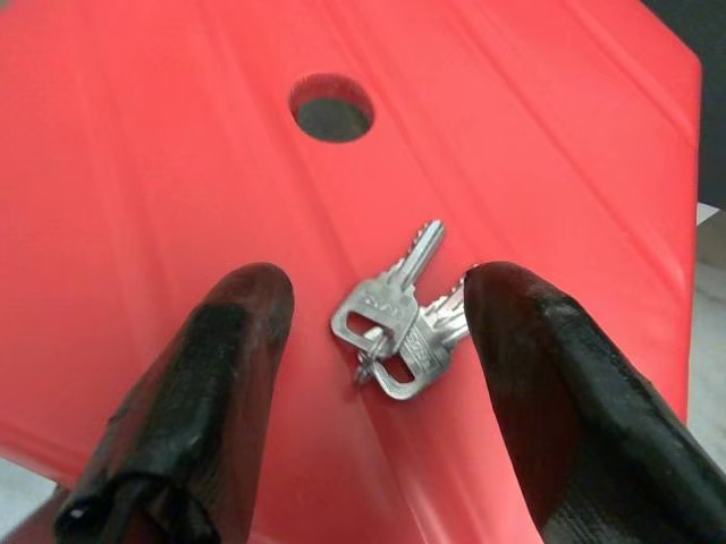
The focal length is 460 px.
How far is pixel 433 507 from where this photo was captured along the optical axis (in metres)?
0.100

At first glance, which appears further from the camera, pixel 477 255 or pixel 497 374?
pixel 477 255

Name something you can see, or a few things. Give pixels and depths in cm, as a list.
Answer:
- keys [401,328]: 11.1 cm

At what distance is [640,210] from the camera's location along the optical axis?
0.474 ft

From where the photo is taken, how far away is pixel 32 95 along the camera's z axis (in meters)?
0.134

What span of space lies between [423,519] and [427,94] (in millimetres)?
129

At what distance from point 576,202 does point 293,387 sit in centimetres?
10.3

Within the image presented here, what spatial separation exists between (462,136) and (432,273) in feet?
0.173

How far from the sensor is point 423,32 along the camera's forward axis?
0.172 metres

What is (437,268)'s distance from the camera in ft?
0.419

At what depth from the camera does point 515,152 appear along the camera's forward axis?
0.150 meters

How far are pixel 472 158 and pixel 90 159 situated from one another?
0.114 metres

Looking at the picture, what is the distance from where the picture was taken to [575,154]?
0.153 metres

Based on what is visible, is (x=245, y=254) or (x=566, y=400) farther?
(x=245, y=254)

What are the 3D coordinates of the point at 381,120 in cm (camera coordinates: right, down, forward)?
(0.7, -4.7, 15.0)

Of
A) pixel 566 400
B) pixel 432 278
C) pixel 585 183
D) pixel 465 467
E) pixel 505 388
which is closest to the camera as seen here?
pixel 566 400

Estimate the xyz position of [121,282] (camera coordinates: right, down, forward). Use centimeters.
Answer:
(-5.9, 0.5, 11.3)

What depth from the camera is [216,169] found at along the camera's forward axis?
13.3cm
